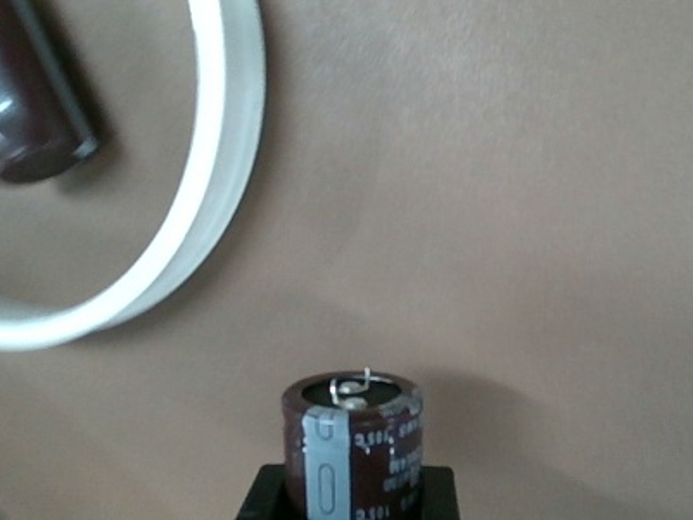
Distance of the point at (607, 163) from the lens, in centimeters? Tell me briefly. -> 17 centimetres from the camera.
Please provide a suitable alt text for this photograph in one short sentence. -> A dark brown capacitor stands near a white ring on a plain beige surface, with another dark cylinder partly visible inside the ring.
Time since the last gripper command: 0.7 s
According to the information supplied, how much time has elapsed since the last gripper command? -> 0.7 seconds
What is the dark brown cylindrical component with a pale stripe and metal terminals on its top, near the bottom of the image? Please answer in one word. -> Capacitor
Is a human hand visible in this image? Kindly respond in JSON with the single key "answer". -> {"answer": "no"}
